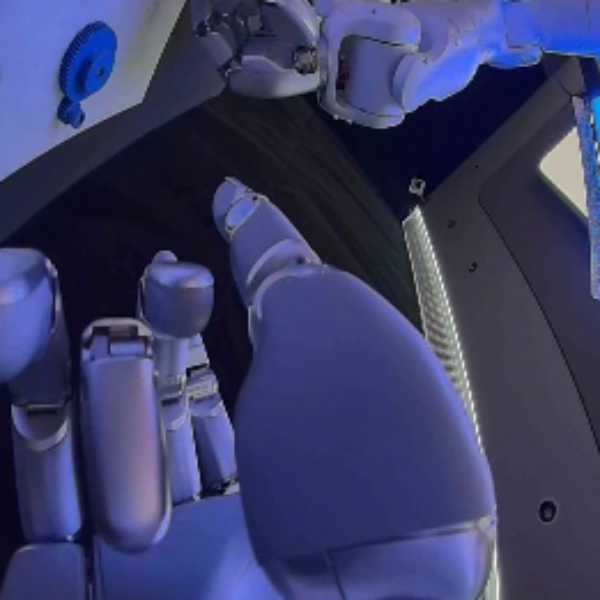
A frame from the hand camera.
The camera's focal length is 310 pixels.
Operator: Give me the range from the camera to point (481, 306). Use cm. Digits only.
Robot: 186.0
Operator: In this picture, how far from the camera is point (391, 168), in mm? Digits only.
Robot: 3021
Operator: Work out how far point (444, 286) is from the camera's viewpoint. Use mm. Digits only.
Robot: 2196
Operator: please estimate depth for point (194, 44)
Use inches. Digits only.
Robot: 15.5
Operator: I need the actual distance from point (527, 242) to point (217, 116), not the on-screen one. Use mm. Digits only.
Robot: 1977
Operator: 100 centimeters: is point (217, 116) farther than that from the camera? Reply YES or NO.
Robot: YES.
